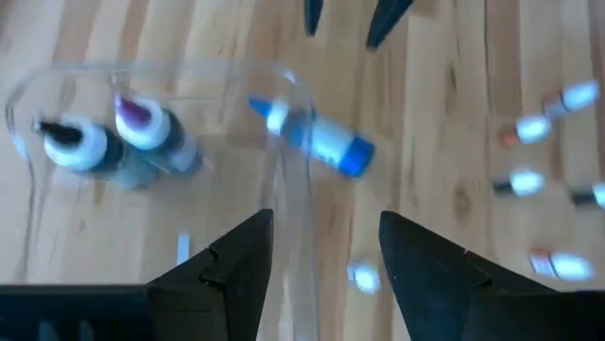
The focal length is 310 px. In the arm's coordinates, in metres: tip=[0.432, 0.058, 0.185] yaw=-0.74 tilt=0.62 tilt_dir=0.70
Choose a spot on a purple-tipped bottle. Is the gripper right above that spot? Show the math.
Purple-tipped bottle: at (147, 124)
Where the gripper would land: (299, 246)
Gap right in the image ~ -0.098 m
Gap up in the image ~ 0.066 m
Image right, in the arm's axes = (cos(yaw), sin(yaw)) = (cos(-0.74), sin(-0.74)) = (0.738, -0.674)
Image up, in the arm's axes = (-sin(yaw), cos(yaw)) = (0.674, 0.738)
Move = gap right * image right + gap up * image up = -0.098 * (0.738, -0.674) + 0.066 * (0.674, 0.738) = (-0.028, 0.115) m
Target = tip + move = (0.432, 0.058) + (-0.028, 0.115) = (0.404, 0.173) m
Length of the move = sqrt((-0.028)**2 + 0.115**2) = 0.118 m
Lined up (within 0.02 m)? 0.118 >= 0.02, so no
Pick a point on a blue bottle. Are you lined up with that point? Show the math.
Blue bottle: at (338, 147)
Where the gripper would land: (299, 246)
Gap right in the image ~ 0.031 m
Gap up in the image ~ 0.081 m
Image right, in the arm's axes = (cos(yaw), sin(yaw)) = (cos(-0.74), sin(-0.74)) = (0.738, -0.674)
Image up, in the arm's axes = (-sin(yaw), cos(yaw)) = (0.674, 0.738)
Move = gap right * image right + gap up * image up = 0.031 * (0.738, -0.674) + 0.081 * (0.674, 0.738) = (0.077, 0.039) m
Target = tip + move = (0.432, 0.058) + (0.077, 0.039) = (0.509, 0.097) m
Length of the move = sqrt(0.077**2 + 0.039**2) = 0.086 m
Lined up (within 0.02 m)? 0.086 >= 0.02, so no
